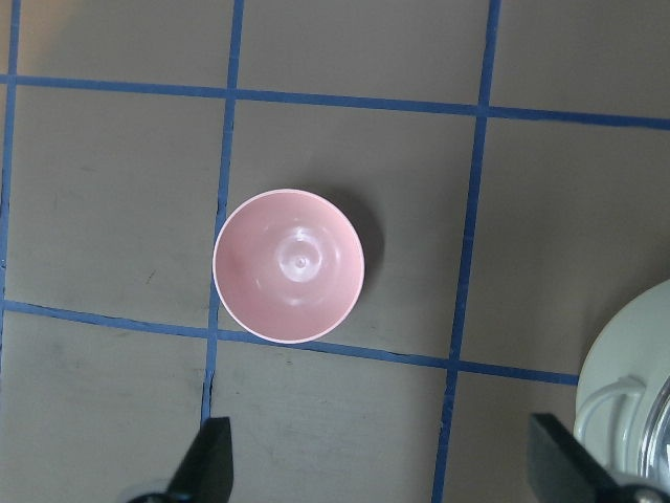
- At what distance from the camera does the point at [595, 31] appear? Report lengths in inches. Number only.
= 16.7
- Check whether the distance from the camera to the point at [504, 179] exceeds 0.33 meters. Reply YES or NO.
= YES
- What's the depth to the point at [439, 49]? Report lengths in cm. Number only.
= 44.3
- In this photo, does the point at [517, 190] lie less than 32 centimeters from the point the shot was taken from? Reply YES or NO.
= NO
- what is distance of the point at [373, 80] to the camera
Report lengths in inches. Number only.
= 17.8
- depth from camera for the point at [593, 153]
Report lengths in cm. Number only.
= 43.2
